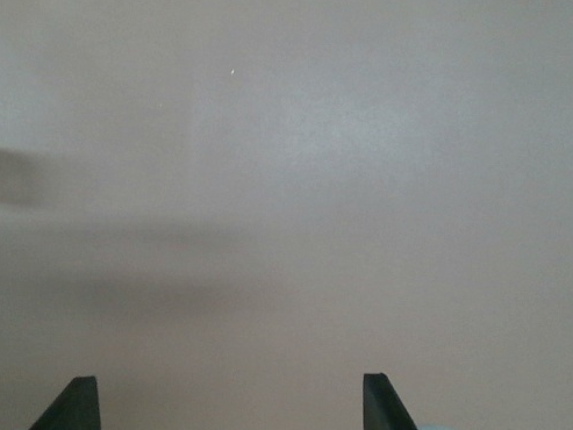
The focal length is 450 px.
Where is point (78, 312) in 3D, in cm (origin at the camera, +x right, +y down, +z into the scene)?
(-29.9, 14.0, 62.7)

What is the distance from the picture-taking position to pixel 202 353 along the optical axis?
644 mm

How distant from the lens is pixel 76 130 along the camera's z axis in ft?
1.97

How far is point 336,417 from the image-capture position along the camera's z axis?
0.67 m

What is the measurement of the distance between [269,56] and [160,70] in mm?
147

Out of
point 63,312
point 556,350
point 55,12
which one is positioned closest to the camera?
point 55,12

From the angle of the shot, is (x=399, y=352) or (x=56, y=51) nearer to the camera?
(x=56, y=51)

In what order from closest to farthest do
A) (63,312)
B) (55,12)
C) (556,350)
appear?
(55,12), (63,312), (556,350)

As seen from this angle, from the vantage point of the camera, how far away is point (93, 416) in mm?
140

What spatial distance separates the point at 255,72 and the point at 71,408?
54.5cm

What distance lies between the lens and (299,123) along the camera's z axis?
0.62m

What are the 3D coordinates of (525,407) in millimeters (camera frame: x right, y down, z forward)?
(354, 286, 680)

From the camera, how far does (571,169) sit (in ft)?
2.12

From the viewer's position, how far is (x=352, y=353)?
0.66 metres

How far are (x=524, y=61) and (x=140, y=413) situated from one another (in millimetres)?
738

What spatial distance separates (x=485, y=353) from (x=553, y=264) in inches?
6.34

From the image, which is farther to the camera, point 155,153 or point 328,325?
point 328,325

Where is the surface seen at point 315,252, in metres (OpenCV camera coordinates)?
(0.040, 0.053, 0.638)

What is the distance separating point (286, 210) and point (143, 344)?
11.13 inches

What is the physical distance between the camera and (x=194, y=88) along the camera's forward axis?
1.986ft

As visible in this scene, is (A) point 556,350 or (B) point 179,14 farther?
(A) point 556,350

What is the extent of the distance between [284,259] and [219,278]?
0.315 ft

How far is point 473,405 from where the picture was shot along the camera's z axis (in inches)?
26.59
